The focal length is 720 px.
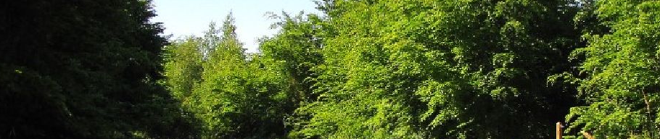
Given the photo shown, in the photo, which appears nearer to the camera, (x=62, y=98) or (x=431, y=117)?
(x=62, y=98)

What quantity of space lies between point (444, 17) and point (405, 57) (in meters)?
2.68

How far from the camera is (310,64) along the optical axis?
147 feet

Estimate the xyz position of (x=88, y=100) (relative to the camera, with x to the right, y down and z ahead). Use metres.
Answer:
(-3.06, 0.41, 9.63)

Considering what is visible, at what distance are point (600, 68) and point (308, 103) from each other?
22.3 metres

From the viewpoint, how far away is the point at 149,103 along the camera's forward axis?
1781 cm

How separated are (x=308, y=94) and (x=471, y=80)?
21489mm

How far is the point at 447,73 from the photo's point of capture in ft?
83.3

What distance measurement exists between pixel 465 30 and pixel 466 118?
3.17 metres

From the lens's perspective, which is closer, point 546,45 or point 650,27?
point 650,27

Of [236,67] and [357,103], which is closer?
[357,103]

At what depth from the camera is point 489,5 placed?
2494 centimetres

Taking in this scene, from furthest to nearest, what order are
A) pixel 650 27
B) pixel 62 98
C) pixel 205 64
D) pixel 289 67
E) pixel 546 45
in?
pixel 205 64, pixel 289 67, pixel 546 45, pixel 650 27, pixel 62 98

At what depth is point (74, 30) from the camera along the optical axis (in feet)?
32.0

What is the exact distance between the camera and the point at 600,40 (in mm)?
22415

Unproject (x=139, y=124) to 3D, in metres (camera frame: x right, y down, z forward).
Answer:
(-3.57, 1.04, 14.14)

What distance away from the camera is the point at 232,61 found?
179 feet

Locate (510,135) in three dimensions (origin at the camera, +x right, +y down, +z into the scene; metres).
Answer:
(6.63, 2.42, 25.90)

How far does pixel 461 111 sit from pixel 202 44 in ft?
181

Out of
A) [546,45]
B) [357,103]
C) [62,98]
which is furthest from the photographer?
[357,103]

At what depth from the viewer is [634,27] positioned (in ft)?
69.3

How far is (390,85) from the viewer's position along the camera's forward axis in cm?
2891

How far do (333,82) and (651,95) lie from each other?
63.7 ft
